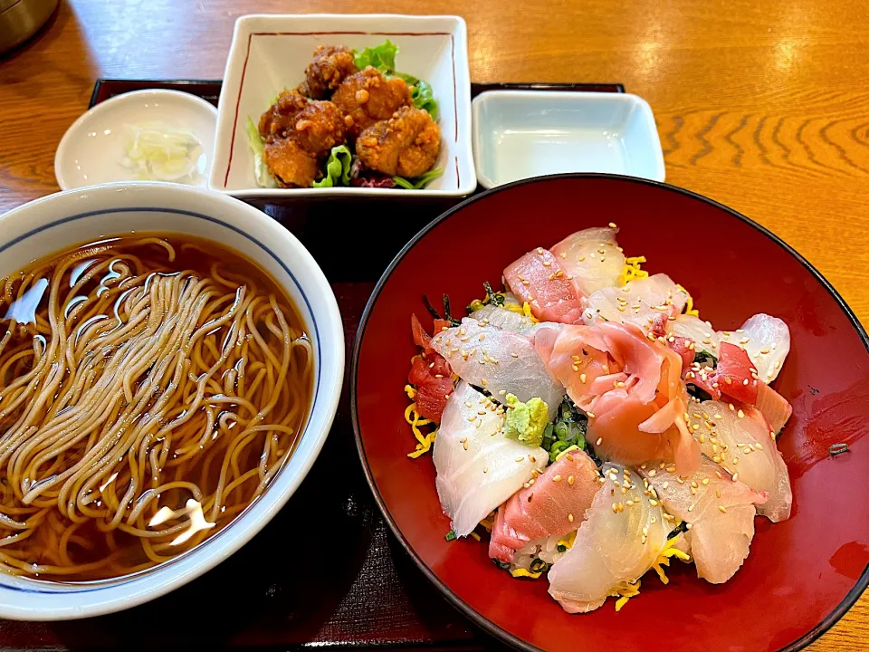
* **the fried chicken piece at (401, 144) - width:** 0.047 m.
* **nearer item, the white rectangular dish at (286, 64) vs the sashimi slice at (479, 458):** The sashimi slice.
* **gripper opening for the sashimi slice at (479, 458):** 0.046 m.
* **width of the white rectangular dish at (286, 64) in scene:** 0.151 m.
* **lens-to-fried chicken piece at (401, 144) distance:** 0.421 m.
